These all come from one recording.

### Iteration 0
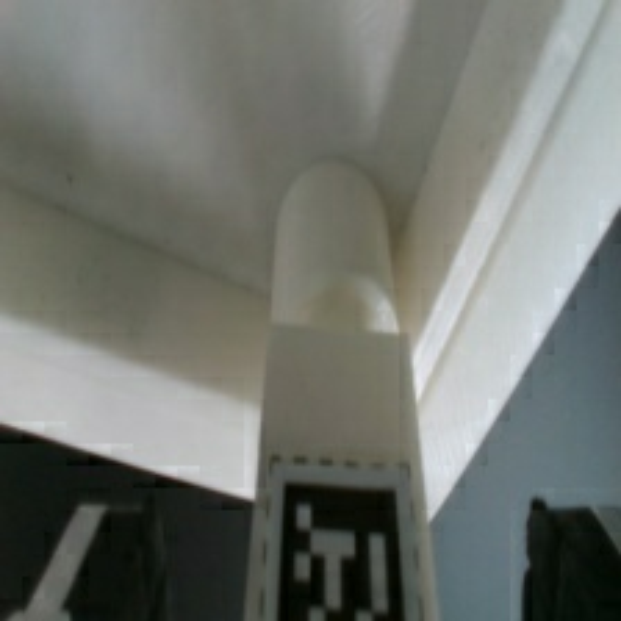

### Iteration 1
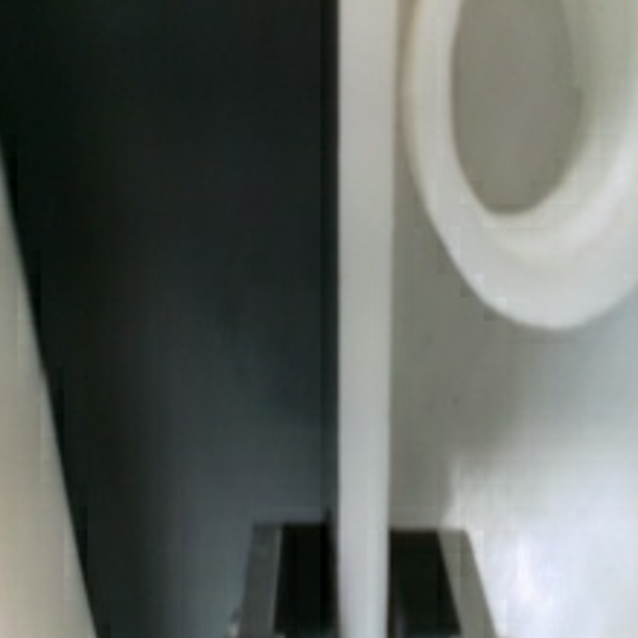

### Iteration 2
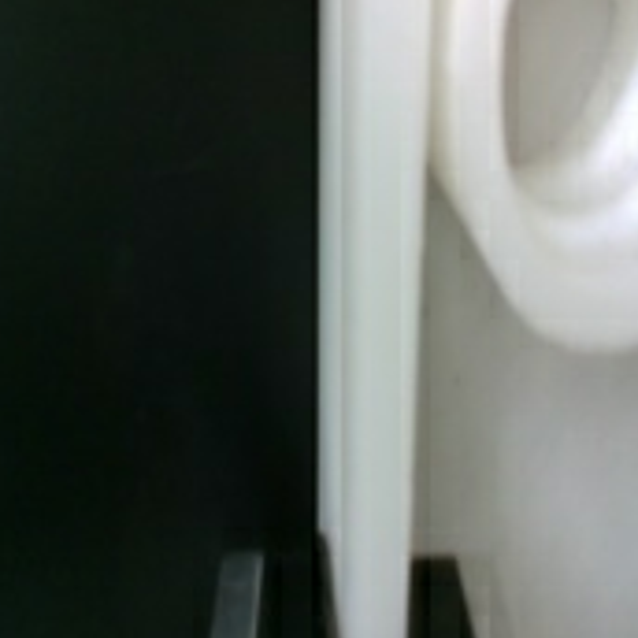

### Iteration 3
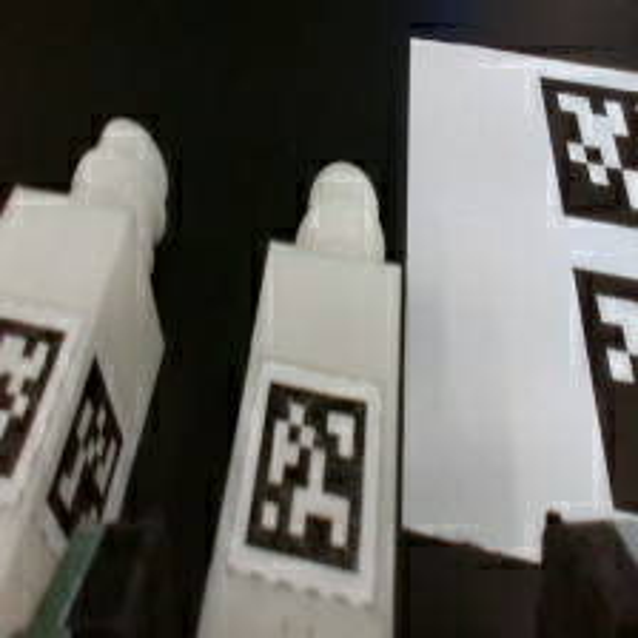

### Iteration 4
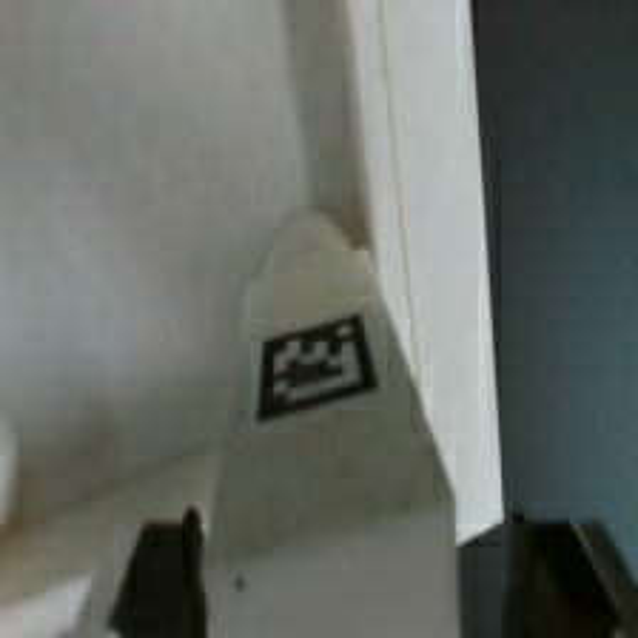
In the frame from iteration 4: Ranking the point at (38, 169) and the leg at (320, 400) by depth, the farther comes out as the point at (38, 169).
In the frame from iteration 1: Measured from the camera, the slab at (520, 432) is 8.0 cm away.
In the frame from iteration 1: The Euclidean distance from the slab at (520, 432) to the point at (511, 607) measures 1.8 cm.
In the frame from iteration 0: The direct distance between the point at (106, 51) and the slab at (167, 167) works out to 2.1 cm.
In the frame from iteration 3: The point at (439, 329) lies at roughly 13.5 cm from the camera.
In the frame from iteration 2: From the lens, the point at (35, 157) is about 9.4 cm away.
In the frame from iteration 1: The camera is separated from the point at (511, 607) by 8.3 cm.
